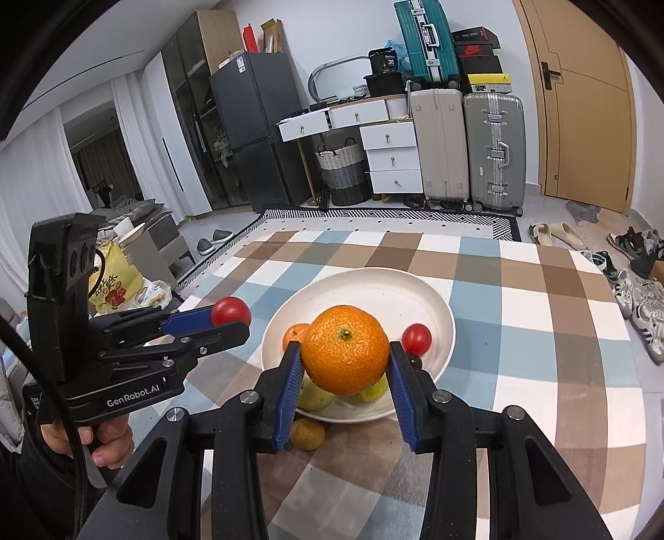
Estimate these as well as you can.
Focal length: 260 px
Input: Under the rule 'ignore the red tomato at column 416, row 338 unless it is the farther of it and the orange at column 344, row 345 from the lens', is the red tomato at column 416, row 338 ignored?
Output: no
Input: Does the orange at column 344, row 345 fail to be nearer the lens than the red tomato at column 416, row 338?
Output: no
